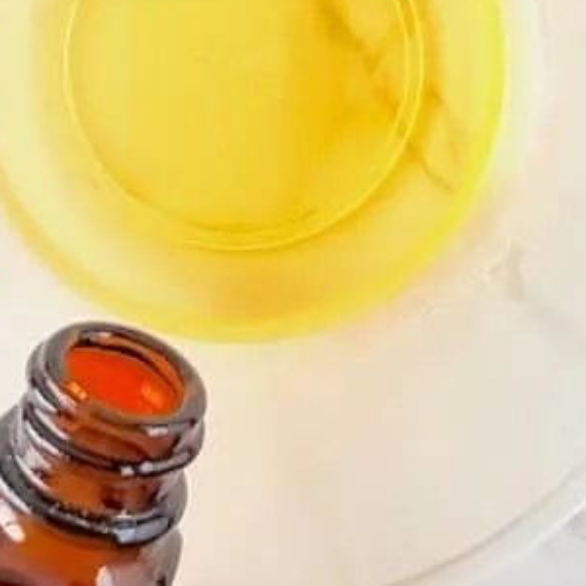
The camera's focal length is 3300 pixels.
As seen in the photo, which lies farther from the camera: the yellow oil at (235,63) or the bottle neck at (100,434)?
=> the yellow oil
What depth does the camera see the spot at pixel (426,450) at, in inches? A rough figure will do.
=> 16 inches
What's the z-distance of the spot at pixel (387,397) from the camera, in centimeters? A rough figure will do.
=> 42 centimeters
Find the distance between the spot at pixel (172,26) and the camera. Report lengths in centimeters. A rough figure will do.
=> 44 centimeters
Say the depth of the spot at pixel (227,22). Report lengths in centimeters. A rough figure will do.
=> 44 centimeters
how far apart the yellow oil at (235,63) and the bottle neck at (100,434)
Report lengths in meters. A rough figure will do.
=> 0.13 meters
